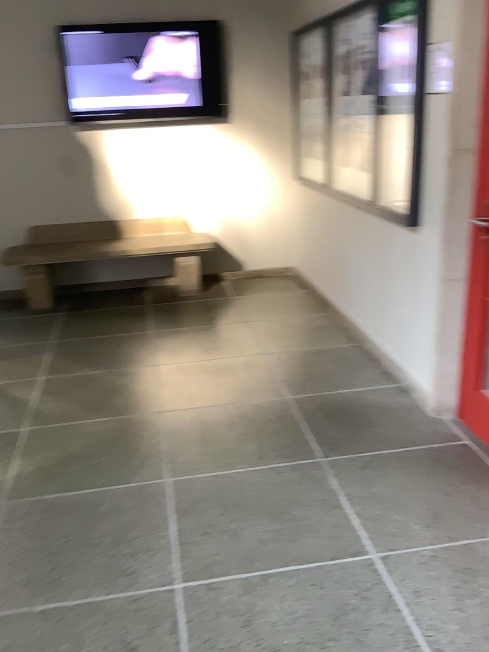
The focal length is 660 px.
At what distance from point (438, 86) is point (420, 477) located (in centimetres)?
167

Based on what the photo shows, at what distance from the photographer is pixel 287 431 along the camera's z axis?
319cm

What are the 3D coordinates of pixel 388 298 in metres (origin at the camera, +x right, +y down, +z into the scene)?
(0.82, -0.15, 3.74)

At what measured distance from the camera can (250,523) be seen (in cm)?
250

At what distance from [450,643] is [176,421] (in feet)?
5.88

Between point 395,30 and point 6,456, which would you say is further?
point 395,30

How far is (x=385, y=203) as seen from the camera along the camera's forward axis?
3.62 metres

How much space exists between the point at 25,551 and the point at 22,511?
279 millimetres

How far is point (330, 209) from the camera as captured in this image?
4.71 metres

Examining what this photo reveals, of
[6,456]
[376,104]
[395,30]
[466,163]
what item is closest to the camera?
[466,163]

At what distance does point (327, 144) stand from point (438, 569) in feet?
10.4

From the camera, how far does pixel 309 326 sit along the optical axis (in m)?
4.63

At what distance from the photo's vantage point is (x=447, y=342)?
3088 mm

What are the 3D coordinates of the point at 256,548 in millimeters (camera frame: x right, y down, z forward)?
(43, 804, 2352)

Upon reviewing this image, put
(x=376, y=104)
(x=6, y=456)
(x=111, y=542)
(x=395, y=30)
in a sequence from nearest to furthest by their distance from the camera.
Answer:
(x=111, y=542) → (x=6, y=456) → (x=395, y=30) → (x=376, y=104)

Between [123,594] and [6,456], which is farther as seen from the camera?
[6,456]

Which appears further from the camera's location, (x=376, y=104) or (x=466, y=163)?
(x=376, y=104)

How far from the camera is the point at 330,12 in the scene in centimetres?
430

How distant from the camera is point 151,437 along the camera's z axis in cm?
321

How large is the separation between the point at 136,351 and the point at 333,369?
1.33 meters

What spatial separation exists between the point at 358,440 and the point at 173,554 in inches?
43.7

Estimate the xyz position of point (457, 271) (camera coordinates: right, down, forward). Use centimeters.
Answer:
(94, -24, 293)

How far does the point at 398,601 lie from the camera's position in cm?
207
